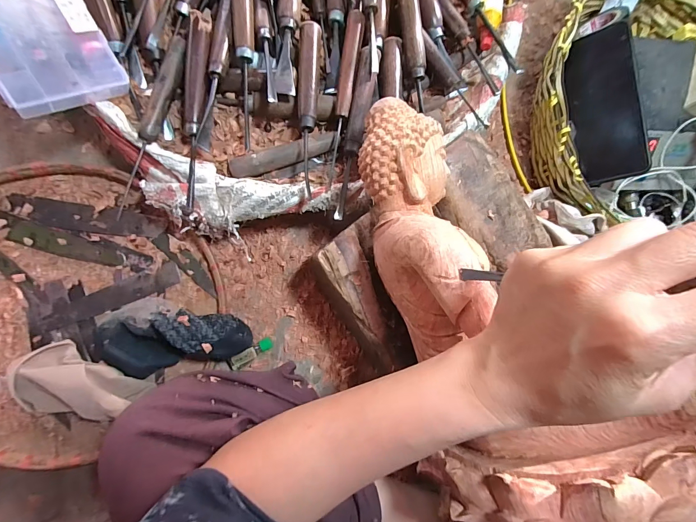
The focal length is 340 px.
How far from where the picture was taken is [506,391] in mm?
166

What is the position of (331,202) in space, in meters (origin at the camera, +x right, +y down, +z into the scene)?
(-0.017, -0.057, 0.336)

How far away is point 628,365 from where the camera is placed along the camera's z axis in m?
0.125

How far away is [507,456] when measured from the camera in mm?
228

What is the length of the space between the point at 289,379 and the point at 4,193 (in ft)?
1.120

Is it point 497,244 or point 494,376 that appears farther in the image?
point 497,244

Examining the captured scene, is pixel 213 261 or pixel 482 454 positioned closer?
pixel 482 454

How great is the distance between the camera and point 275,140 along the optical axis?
34.5 centimetres

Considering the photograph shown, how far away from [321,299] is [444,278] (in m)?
0.202

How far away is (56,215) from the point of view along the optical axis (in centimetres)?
34.9

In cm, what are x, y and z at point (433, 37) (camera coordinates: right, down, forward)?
(9.1, -23.7, 36.1)

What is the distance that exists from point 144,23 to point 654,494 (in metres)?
0.497

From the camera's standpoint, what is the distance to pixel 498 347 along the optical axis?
0.173 meters

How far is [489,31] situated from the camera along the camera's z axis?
1.184 ft

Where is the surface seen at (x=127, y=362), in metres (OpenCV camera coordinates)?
(-0.221, 0.102, 0.342)

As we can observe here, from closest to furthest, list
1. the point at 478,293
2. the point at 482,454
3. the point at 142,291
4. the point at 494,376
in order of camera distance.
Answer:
1. the point at 494,376
2. the point at 478,293
3. the point at 482,454
4. the point at 142,291

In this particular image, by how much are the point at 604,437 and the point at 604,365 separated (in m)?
0.108

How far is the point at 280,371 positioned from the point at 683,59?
562 millimetres

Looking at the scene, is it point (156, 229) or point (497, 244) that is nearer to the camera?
point (497, 244)

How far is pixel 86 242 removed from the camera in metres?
0.357

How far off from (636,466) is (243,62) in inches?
16.18

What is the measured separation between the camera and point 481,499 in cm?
22.3

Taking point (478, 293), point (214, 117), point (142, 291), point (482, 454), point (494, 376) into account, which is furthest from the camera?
point (142, 291)
